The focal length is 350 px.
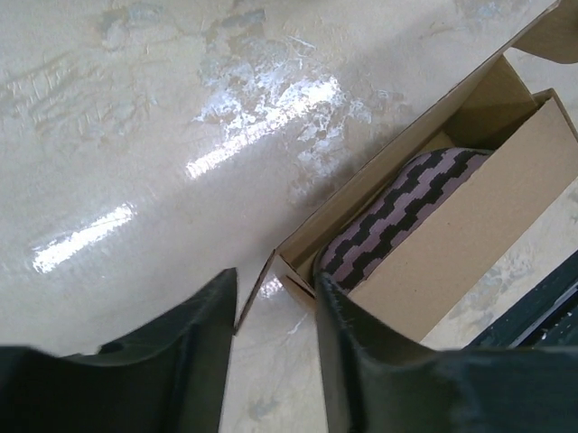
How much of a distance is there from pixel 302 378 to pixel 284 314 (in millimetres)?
52

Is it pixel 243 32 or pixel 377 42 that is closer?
pixel 243 32

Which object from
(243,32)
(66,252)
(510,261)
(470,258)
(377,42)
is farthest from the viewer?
(510,261)

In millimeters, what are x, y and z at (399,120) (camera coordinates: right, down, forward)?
(82, -78, 275)

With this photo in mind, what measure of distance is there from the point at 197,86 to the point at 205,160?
0.051 metres

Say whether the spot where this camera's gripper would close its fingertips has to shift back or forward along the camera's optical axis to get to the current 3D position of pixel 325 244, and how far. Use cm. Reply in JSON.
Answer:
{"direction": "forward", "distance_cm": 10.6}

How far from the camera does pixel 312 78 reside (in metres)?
0.258

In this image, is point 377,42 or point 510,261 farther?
point 510,261

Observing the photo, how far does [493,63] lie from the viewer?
0.198m

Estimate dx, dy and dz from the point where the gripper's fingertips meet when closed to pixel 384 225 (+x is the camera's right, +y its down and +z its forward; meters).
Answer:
(0.066, -0.020, 0.079)

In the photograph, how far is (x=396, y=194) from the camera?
24.4cm

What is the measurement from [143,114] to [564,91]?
35.3 centimetres

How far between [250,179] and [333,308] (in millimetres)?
165

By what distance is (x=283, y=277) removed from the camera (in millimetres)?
233

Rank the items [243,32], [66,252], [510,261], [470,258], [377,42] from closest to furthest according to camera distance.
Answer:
[470,258]
[66,252]
[243,32]
[377,42]
[510,261]

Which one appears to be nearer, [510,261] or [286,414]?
[286,414]

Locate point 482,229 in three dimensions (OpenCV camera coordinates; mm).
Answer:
(100, 5, 186)

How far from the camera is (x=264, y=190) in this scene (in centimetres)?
25.2

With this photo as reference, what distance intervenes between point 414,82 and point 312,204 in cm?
12.9

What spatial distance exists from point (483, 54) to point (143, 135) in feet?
0.911

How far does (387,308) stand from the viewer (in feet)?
0.574

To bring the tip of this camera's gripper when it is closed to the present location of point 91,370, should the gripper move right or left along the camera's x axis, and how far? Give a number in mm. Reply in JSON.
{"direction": "left", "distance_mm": 16}

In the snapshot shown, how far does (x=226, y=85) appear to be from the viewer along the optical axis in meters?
0.244

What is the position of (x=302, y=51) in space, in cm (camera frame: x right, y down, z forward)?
(0.5, -12.2, 25.6)

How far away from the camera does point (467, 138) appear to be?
0.260m

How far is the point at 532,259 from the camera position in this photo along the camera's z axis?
12.15 inches

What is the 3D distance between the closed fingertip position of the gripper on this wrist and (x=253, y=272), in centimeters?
10.7
